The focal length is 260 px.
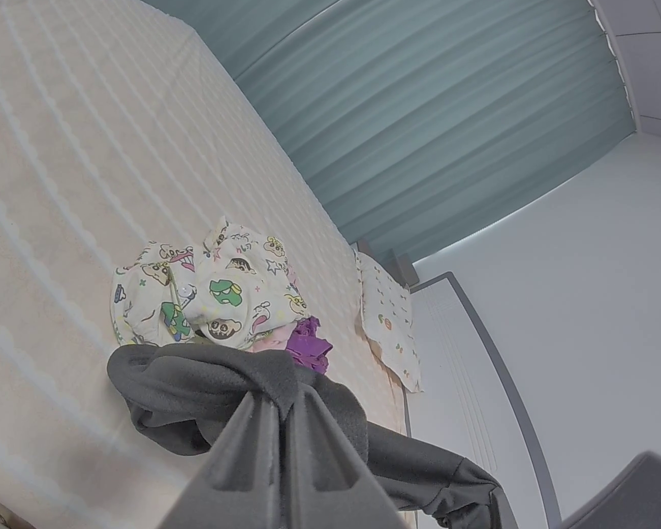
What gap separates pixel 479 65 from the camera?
1255 millimetres

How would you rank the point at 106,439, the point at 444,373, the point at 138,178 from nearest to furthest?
the point at 106,439, the point at 138,178, the point at 444,373

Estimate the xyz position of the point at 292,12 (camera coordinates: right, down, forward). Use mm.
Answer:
(-152, -1459, 1142)

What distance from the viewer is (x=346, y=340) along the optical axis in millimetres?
829

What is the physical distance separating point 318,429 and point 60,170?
402 mm

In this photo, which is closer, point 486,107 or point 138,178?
point 138,178

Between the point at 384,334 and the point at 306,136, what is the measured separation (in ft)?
4.01

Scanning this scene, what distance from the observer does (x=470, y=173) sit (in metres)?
1.59

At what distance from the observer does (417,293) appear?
1.56 metres

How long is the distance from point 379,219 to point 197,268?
1598 millimetres

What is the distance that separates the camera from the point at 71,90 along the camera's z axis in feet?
0.81

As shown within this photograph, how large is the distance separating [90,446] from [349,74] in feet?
5.83

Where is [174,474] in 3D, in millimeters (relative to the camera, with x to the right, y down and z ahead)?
(-160, 238, 212)

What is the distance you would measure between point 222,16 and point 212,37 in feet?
0.52

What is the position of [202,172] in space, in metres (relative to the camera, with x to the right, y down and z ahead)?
(-0.279, -0.205, 0.518)

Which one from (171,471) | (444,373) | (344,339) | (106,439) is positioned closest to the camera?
(106,439)

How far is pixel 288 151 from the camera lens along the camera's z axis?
1570 mm

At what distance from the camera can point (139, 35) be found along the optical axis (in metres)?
0.48

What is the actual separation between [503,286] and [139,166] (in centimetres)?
156.6

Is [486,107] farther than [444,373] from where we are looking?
Yes

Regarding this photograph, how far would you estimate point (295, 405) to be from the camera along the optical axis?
0.08 meters

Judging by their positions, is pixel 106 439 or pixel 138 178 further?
pixel 138 178

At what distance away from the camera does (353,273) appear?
1.28m
